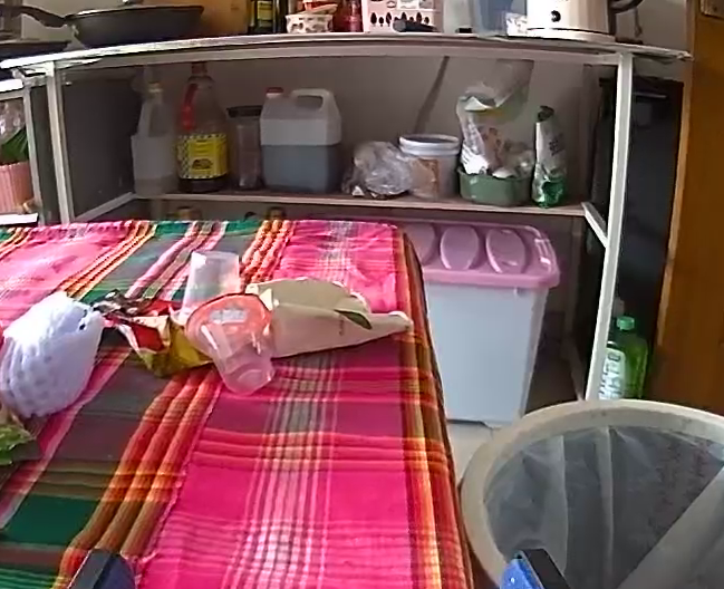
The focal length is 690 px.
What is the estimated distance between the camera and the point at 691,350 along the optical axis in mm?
1150

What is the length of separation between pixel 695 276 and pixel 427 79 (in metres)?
0.694

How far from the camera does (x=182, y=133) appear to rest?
1.391 meters

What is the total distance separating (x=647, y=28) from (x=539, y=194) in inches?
18.62

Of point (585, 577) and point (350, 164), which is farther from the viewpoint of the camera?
point (350, 164)

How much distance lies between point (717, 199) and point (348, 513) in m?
1.041

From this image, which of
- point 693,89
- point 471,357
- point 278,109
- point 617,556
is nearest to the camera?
point 617,556

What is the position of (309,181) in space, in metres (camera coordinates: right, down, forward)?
(-0.105, -0.233, 1.398)

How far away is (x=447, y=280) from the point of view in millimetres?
1140

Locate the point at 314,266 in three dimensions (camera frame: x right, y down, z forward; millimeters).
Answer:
(-38, -23, 550)

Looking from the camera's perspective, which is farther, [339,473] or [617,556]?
[617,556]

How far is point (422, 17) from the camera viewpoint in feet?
3.763

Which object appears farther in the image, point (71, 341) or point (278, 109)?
point (278, 109)

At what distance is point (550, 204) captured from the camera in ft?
4.323

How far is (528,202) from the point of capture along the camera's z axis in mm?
1327

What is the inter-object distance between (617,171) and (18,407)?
0.948 m

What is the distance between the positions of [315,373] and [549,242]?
1.011 meters

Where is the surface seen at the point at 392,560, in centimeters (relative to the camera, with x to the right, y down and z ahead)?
(1.2, 9.5, 23.5)

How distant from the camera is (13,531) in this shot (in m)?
0.240

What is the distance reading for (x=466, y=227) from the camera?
4.576 feet

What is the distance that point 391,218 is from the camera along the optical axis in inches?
56.16

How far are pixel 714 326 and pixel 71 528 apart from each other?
3.815ft

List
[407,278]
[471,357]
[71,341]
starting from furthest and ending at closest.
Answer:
1. [471,357]
2. [407,278]
3. [71,341]
